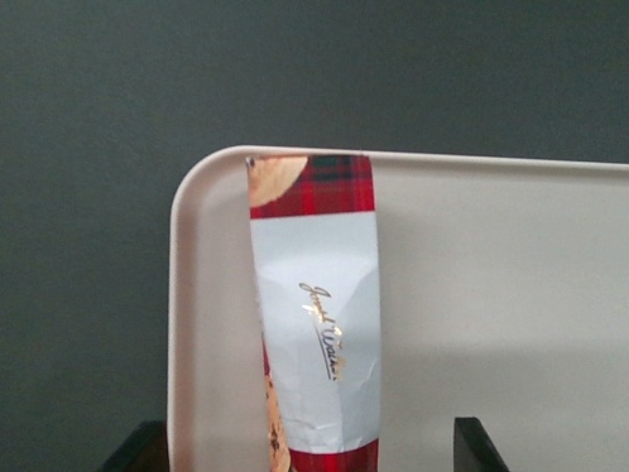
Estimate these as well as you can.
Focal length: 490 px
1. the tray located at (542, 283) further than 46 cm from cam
No.
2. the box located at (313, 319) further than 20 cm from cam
No.
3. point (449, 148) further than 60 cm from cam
No.
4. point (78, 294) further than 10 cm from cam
Yes.
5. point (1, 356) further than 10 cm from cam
Yes.
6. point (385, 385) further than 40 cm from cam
No.
